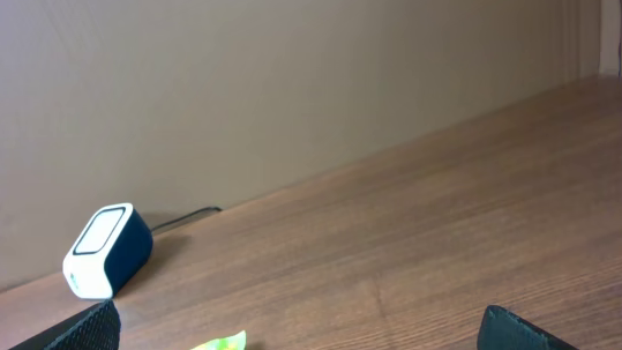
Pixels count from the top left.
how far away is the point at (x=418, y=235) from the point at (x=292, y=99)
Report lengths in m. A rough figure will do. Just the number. 0.29
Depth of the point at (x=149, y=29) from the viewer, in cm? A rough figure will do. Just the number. 52
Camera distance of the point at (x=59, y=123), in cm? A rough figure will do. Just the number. 55
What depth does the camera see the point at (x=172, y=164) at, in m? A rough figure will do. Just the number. 0.60
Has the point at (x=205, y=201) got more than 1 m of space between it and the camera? no
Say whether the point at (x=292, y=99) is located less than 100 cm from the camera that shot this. yes
